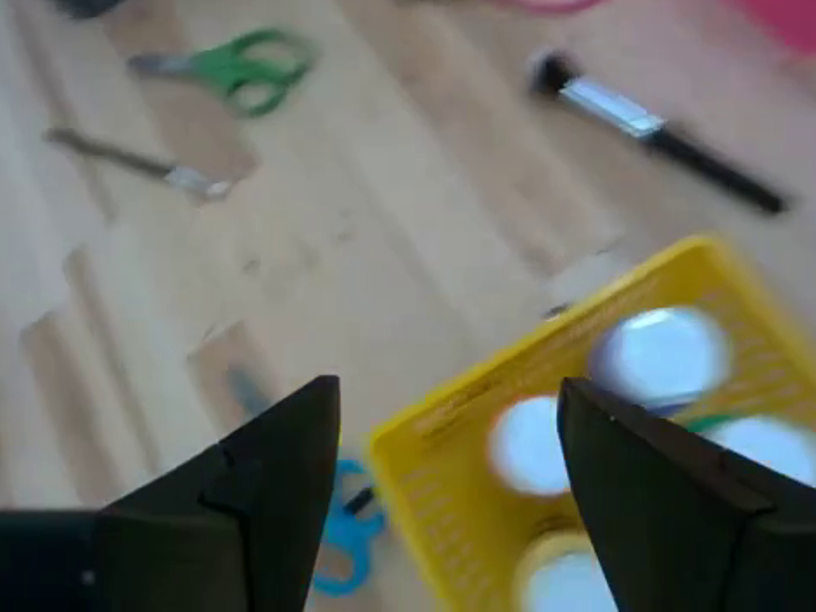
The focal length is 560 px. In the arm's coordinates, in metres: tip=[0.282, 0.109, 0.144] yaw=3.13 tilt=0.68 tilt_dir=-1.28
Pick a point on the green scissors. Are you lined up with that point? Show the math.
Green scissors: at (253, 78)
Going straight down, the gripper lands at: (502, 437)
Gap right in the image ≈ -0.136 m
Gap up in the image ≈ 0.210 m
Image right, in the arm's axes = (cos(yaw), sin(yaw)) = (cos(3.13), sin(3.13)) = (-1.000, 0.012)
Image up, in the arm's axes = (-sin(yaw), cos(yaw)) = (-0.012, -1.000)
Move = gap right × image right + gap up × image up = -0.136 × (-1.000, 0.012) + 0.210 × (-0.012, -1.000) = (0.133, -0.212) m
New position = tip + move = (0.282, 0.109) + (0.133, -0.212) = (0.415, -0.103) m
Distance to move = √(0.133² + (-0.212)²) = 0.250 m
Lined up (within 0.02 m)? 0.250 ≥ 0.02, so no
